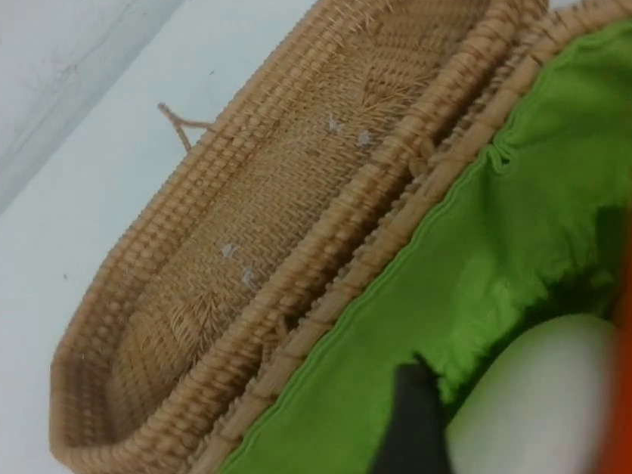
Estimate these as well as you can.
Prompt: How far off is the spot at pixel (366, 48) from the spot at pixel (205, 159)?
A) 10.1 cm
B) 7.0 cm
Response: A) 10.1 cm

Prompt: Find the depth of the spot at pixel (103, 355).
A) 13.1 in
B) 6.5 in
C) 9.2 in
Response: A) 13.1 in

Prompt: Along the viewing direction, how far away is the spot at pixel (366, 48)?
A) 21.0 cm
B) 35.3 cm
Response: B) 35.3 cm

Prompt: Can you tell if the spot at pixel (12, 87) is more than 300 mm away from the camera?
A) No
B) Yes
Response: B) Yes

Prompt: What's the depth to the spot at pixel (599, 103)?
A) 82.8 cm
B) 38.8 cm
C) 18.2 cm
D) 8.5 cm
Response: C) 18.2 cm

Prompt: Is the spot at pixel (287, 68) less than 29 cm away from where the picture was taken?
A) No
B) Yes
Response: A) No

